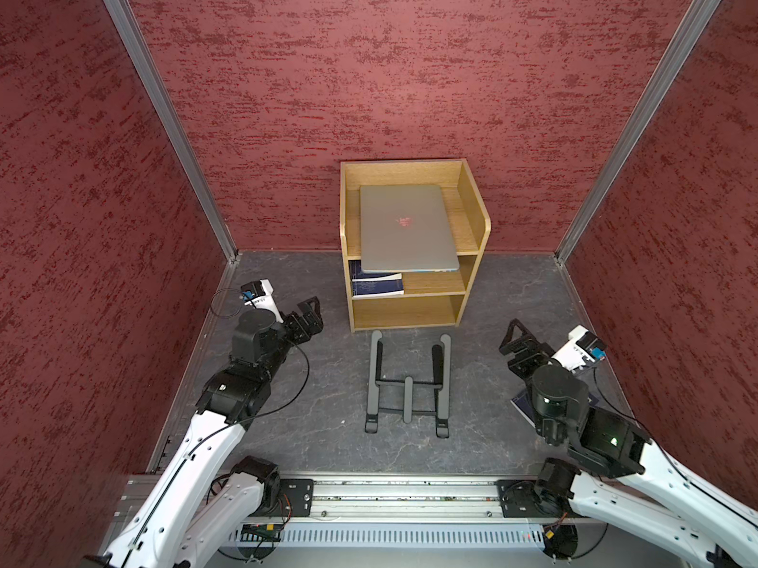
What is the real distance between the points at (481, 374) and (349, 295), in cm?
42.6
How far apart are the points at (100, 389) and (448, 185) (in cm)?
91.7
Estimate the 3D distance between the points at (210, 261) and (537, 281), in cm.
108.6
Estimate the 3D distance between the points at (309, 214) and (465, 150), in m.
0.523
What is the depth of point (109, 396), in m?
0.717
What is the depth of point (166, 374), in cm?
90.8
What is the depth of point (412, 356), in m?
0.981
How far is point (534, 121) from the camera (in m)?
0.906
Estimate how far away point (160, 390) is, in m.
0.893
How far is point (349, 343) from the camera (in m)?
1.019
